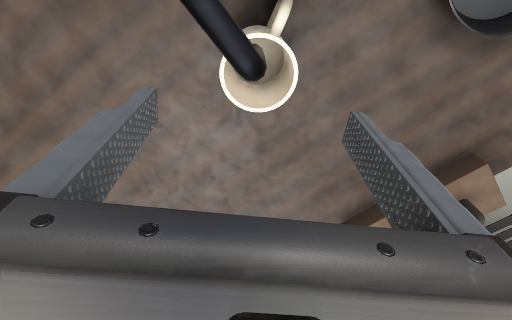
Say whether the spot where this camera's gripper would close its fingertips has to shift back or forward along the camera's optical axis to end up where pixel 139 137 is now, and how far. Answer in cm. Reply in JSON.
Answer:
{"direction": "back", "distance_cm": 3.8}

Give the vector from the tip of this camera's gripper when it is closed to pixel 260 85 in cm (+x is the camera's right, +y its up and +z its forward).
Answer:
(0.7, 6.2, 16.8)

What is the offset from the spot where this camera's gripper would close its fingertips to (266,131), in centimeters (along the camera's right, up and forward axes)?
(1.6, 0.9, 20.9)

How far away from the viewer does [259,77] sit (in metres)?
0.168

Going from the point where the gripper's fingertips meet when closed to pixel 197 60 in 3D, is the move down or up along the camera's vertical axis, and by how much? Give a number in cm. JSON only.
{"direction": "up", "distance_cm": 9.1}

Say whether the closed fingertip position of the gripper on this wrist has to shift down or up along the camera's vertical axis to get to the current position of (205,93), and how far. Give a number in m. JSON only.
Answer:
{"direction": "up", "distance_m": 0.056}

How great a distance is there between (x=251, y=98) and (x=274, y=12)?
0.303 feet

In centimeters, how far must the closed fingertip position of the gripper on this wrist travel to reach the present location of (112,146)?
9.9

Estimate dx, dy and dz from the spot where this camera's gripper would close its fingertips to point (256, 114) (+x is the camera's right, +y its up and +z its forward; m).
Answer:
(0.002, 0.031, 0.197)

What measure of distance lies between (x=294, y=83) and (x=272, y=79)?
0.085 meters

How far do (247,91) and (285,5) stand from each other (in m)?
0.103

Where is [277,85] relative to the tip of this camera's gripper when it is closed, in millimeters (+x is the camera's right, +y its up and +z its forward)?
(26, 55, 139)

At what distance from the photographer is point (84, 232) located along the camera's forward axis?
2.69 inches

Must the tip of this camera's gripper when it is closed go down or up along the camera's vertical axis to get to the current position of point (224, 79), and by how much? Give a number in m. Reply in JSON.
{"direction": "up", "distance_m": 0.049}

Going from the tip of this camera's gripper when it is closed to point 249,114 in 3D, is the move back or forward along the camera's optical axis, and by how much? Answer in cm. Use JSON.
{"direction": "forward", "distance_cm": 19.7}

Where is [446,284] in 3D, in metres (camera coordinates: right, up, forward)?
(0.043, -0.028, 0.069)

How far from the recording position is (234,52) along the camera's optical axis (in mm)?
155

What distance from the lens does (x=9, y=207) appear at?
0.072 m

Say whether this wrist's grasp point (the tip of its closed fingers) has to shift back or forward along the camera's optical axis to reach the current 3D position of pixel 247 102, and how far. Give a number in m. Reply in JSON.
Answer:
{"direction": "forward", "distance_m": 0.112}

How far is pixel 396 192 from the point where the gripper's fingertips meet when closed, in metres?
0.105
